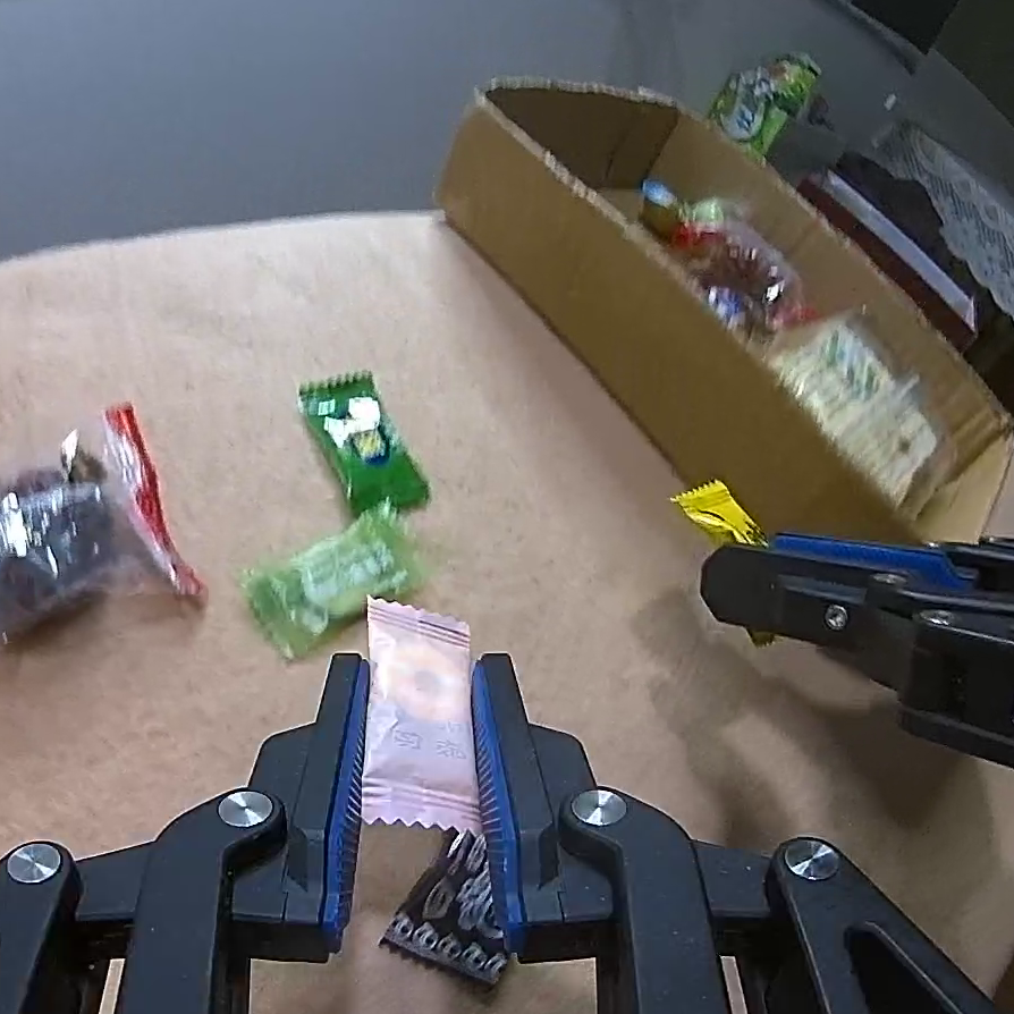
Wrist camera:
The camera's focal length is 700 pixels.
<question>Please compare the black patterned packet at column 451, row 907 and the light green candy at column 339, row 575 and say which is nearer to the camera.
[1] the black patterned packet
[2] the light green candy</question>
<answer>[1] the black patterned packet</answer>
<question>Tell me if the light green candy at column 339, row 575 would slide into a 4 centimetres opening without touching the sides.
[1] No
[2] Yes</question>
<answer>[2] Yes</answer>
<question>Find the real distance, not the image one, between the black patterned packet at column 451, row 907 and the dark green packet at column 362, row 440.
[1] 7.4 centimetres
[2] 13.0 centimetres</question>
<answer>[2] 13.0 centimetres</answer>
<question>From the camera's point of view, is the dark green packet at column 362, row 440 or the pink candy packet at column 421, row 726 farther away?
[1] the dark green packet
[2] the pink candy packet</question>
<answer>[1] the dark green packet</answer>
